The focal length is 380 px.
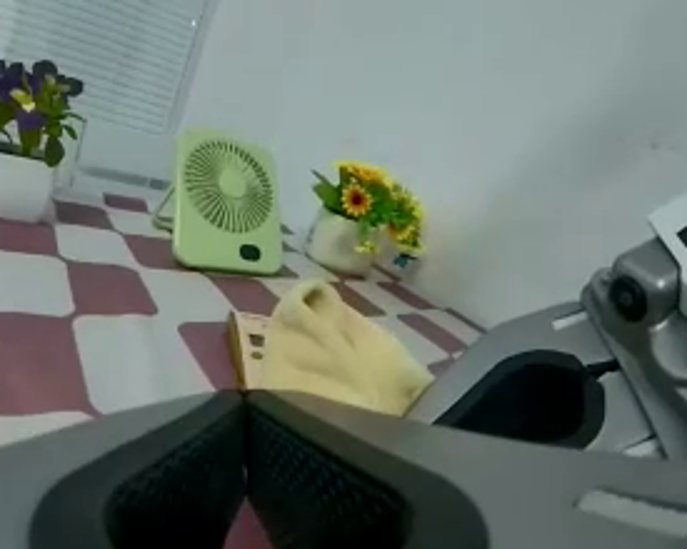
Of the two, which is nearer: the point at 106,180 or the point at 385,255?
the point at 385,255

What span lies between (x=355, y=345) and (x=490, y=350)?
2.35 inches

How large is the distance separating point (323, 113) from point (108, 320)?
70.9 centimetres

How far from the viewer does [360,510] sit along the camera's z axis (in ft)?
0.243

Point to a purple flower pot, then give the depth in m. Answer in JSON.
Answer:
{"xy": [23, 133], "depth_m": 0.233}

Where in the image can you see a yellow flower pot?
(360, 215)

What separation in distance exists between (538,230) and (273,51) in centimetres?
77.5

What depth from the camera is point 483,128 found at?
1.873 ft

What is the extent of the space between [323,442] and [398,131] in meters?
0.671

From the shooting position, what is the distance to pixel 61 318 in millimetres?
193

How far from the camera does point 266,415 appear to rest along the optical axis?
0.100 metres

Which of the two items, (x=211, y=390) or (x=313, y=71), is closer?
(x=211, y=390)

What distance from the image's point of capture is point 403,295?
567mm

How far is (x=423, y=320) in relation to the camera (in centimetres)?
49.5

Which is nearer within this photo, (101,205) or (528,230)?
(101,205)

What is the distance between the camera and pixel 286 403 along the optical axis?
0.343ft

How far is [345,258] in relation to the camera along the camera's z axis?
1.761 feet

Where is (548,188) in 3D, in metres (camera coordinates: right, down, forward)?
(0.287, -0.109, 0.509)

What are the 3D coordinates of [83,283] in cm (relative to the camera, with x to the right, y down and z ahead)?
(-19.2, 1.3, 24.0)
